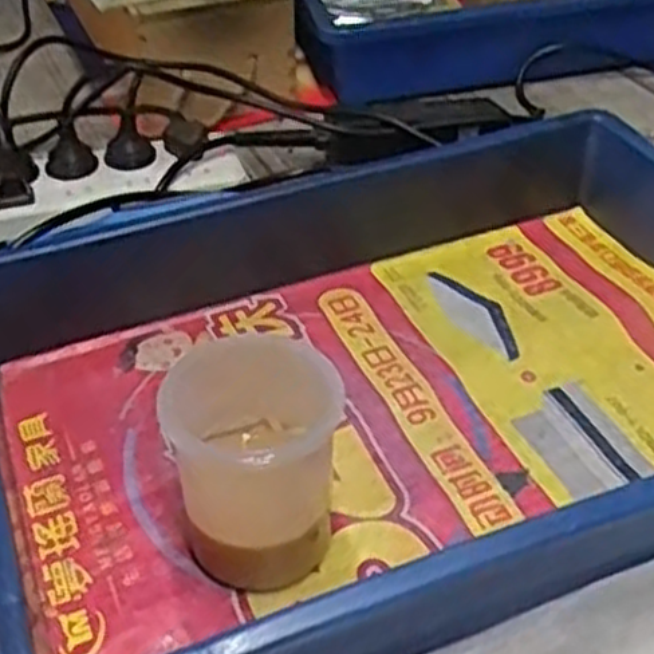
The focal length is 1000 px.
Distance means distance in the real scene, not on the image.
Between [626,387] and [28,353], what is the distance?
329mm

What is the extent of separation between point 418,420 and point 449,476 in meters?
0.040

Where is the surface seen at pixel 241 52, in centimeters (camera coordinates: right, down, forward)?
(-6.4, -20.5, 73.5)

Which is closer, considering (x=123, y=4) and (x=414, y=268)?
(x=414, y=268)

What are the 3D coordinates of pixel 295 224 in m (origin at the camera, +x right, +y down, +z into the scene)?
(-0.019, -0.061, 0.588)

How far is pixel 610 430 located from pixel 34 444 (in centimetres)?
29.8

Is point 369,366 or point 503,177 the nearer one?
point 369,366

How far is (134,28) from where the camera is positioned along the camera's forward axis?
0.696 meters

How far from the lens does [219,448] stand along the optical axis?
393mm

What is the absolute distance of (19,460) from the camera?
50.3cm

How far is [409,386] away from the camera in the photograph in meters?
0.543

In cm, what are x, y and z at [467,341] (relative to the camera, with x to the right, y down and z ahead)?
(7.8, 0.8, 56.3)

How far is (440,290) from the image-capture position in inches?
23.58

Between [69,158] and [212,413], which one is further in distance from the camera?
[69,158]

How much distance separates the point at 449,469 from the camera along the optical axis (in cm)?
50.3

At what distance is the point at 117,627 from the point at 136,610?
0.011 m

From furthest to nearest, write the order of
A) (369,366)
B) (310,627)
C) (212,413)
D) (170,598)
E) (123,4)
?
1. (123,4)
2. (369,366)
3. (170,598)
4. (212,413)
5. (310,627)

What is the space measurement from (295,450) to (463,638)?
0.109 meters

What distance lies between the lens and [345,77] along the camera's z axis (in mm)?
756

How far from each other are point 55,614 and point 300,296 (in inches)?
9.42

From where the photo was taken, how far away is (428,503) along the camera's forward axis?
0.487 m

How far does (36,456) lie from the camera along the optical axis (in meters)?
0.509

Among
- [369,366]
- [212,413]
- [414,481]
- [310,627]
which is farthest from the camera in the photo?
[369,366]
